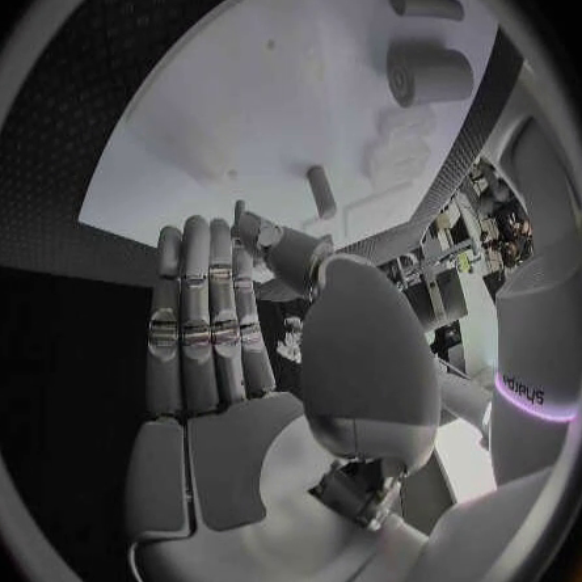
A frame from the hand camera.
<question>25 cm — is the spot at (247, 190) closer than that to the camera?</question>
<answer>yes</answer>
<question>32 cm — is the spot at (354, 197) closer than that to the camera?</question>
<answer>yes</answer>
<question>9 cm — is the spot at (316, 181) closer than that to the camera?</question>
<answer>no</answer>
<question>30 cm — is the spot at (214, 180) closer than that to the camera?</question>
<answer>yes</answer>
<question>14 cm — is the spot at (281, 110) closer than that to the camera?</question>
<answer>yes</answer>
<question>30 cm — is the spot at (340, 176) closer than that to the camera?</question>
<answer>yes</answer>
